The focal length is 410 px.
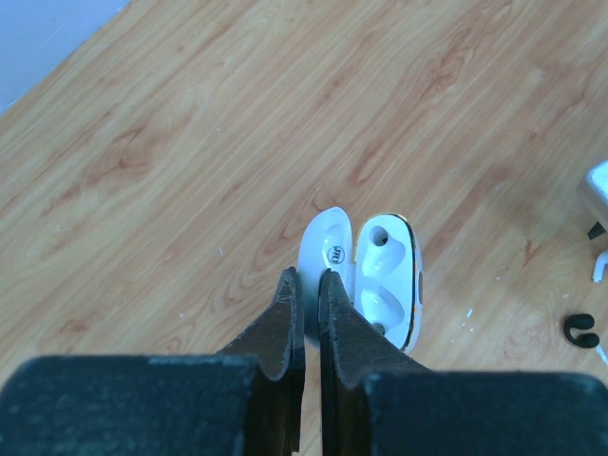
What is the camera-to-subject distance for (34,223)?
0.40 m

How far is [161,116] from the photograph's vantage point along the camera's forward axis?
425mm

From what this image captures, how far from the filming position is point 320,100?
0.41 metres

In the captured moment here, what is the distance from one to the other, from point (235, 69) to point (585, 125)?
345mm

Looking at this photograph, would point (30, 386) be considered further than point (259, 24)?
No

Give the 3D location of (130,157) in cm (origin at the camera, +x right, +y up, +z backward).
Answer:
(-17.2, 7.0, -41.4)

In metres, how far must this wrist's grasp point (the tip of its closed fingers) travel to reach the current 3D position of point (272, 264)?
0.22

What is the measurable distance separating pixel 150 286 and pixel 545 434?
1.234ft

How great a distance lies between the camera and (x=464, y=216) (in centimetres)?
35.6

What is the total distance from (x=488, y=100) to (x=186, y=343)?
35.6 centimetres

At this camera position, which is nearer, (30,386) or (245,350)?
(30,386)

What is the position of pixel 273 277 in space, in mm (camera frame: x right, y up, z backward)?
(-27, -44, -360)

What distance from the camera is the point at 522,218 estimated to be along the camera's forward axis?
1.146ft

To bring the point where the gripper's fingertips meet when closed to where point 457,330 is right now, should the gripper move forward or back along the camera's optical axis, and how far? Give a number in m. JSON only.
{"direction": "forward", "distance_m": 0.178}

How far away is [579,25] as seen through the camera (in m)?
0.40

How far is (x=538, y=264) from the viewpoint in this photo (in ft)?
1.10

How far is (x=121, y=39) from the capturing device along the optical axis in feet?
1.52

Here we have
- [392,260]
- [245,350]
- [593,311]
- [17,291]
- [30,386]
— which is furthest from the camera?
[17,291]

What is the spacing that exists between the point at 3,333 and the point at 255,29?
15.13 inches

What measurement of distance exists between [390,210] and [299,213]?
3.23 inches

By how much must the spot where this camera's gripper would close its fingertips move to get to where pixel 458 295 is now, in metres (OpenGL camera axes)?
(0.124, -0.038, -0.187)

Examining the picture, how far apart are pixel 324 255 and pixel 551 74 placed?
14.96 inches

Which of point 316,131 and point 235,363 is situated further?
point 316,131

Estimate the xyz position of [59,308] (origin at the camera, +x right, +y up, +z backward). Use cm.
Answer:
(-22.0, -7.2, -37.4)

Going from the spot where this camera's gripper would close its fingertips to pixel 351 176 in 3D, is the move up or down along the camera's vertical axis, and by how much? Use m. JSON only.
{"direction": "up", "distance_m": 0.067}

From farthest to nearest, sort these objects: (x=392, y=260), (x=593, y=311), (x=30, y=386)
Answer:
(x=593, y=311) > (x=392, y=260) > (x=30, y=386)

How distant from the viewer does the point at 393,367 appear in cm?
7.1
